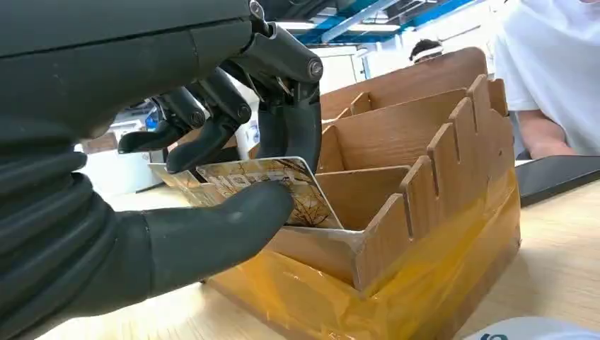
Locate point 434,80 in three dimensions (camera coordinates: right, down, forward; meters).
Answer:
(0.090, -0.061, 0.204)

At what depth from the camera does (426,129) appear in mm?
173

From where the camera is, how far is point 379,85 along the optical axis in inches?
9.43

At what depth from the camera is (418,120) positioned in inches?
6.85

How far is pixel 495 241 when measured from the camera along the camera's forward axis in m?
0.163

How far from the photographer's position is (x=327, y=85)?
55.1cm

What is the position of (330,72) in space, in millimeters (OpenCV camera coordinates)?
(57, -179, 553)

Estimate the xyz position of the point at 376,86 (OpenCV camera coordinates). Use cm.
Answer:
(6.1, -6.8, 24.3)

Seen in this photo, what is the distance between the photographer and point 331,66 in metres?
0.553

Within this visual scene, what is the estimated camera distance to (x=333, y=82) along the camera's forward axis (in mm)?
557

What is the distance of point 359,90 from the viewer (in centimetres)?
25.9

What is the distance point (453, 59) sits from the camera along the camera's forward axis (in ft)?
0.623
